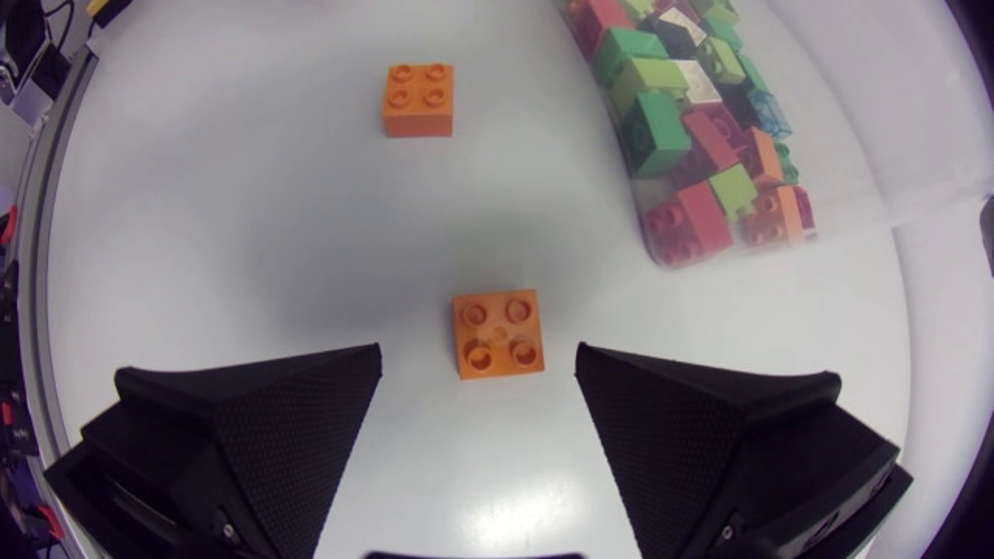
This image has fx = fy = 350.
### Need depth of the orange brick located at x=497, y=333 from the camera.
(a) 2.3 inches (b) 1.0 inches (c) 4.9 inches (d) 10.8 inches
c

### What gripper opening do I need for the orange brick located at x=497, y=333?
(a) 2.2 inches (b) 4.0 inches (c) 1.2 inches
c

